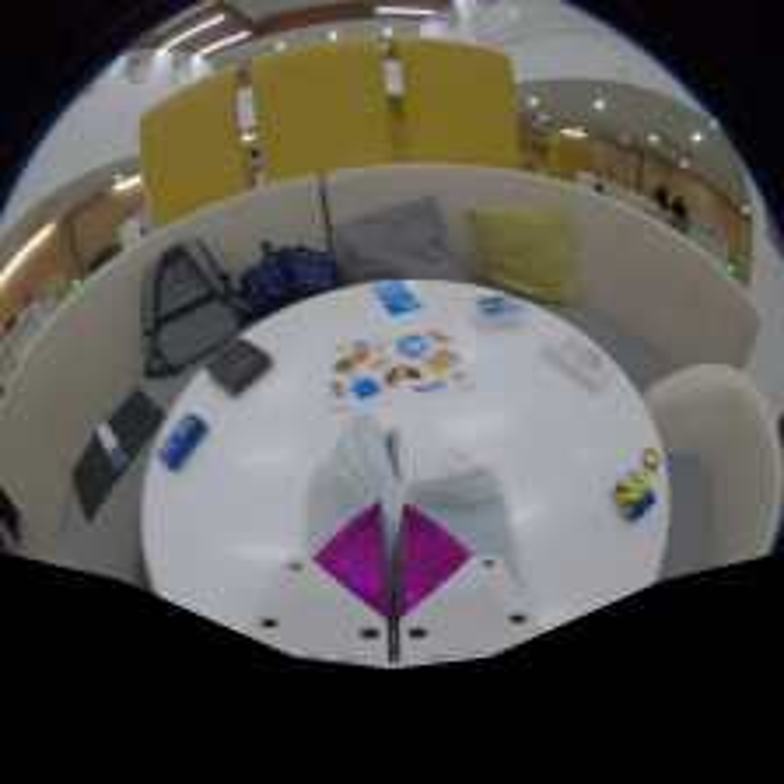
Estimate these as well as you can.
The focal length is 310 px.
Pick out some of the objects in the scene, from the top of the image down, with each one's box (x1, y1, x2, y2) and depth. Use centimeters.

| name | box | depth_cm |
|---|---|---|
| gray pillow | [332, 196, 466, 284] | 103.1 |
| yellow green pillow | [469, 203, 578, 304] | 97.5 |
| gray backpack | [140, 242, 252, 378] | 89.9 |
| dark blue bag | [242, 242, 336, 315] | 100.4 |
| blue card packet | [374, 284, 424, 315] | 62.1 |
| sticker sheet | [329, 329, 476, 406] | 48.1 |
| white box | [542, 332, 609, 388] | 44.3 |
| black wallet | [206, 340, 270, 396] | 47.6 |
| blue can | [158, 413, 206, 469] | 38.8 |
| yellow minion keychain | [616, 448, 658, 522] | 26.8 |

